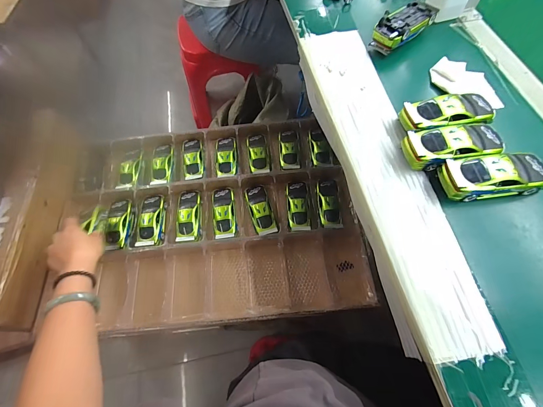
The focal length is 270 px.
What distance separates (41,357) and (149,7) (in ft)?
7.644

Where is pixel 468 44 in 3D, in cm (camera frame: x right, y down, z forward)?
(36.3, -29.2, 50.8)

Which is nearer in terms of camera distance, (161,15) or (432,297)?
(432,297)

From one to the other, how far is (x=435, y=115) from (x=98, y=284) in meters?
0.697

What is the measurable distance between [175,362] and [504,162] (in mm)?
1091

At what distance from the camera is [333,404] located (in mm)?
336

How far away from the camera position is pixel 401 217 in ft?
1.177

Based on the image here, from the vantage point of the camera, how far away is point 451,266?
328mm

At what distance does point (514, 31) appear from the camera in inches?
29.63

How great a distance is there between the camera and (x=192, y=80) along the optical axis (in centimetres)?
105.1

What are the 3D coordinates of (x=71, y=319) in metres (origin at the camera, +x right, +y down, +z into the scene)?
(-0.249, 0.144, 0.334)

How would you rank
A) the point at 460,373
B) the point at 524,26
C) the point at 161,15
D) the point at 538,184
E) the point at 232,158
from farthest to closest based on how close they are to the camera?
the point at 161,15
the point at 524,26
the point at 232,158
the point at 538,184
the point at 460,373

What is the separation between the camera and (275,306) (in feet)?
1.679

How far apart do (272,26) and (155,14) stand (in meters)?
1.584

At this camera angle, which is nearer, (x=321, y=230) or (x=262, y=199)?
(x=321, y=230)

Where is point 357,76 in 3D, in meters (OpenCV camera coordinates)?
(0.148, -0.221, 0.473)

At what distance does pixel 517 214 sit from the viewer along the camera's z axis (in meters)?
0.572

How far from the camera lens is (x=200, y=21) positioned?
858 mm

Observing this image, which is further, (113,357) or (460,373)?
(113,357)

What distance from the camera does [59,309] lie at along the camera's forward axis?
338 millimetres

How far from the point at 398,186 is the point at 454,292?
0.469ft

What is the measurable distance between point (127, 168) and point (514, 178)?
721mm

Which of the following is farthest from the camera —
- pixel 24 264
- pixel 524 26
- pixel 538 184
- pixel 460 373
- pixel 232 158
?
pixel 524 26
